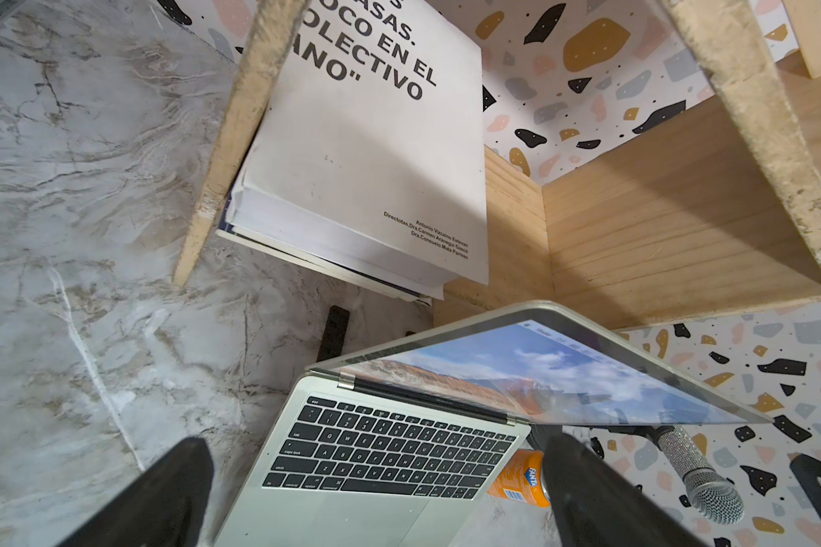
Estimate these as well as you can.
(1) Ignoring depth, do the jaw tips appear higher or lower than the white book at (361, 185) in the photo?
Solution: Lower
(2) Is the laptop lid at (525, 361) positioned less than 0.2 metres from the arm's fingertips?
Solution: Yep
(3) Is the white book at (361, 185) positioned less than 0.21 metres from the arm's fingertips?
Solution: Yep
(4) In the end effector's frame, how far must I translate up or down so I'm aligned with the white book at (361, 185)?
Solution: 0.040 metres up
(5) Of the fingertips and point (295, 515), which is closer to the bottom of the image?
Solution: Point (295, 515)
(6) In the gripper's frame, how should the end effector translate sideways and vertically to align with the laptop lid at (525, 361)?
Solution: 0.075 metres right, then 0.034 metres down
